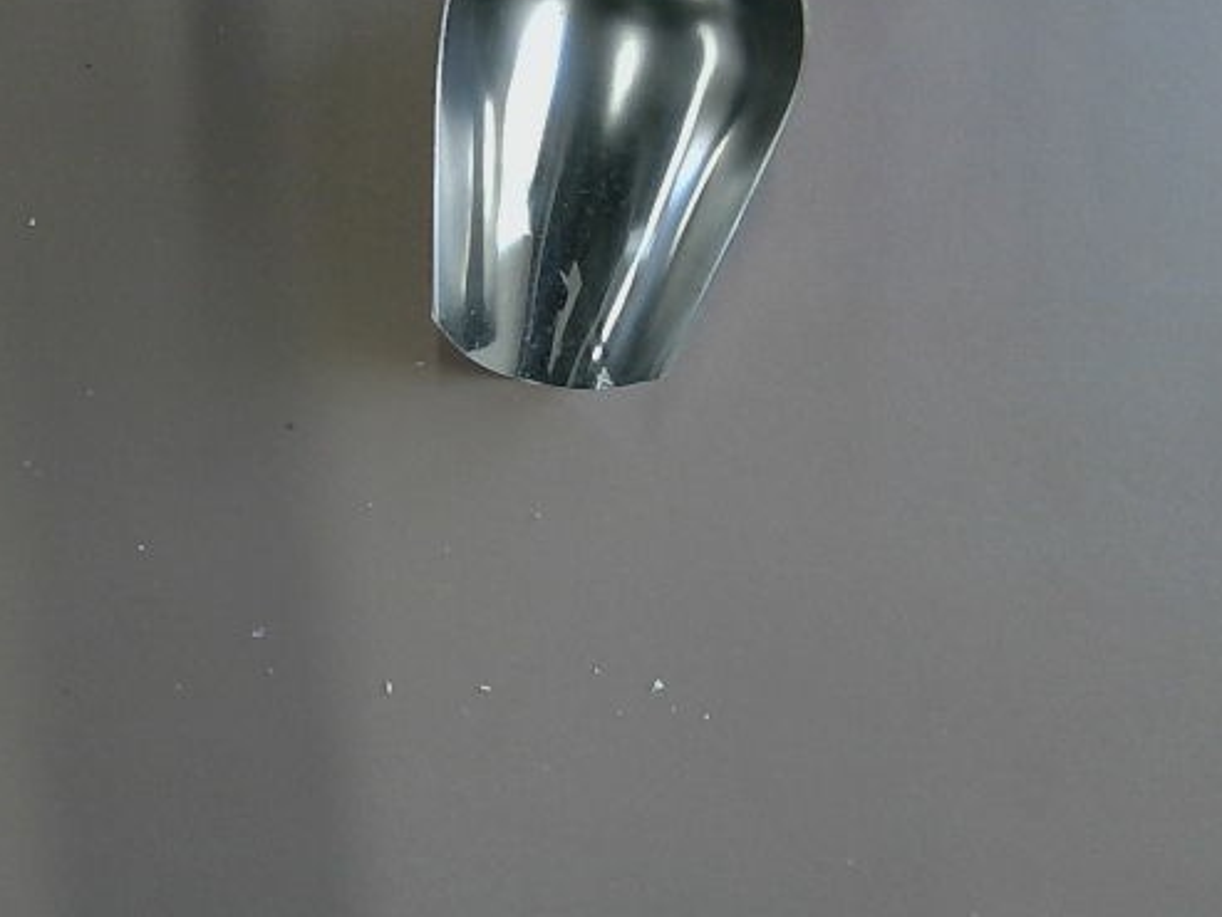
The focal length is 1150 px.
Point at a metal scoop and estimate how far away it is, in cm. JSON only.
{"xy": [625, 6], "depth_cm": 30.5}
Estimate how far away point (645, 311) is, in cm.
32.1
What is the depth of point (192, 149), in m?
0.340
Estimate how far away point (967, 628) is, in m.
0.347
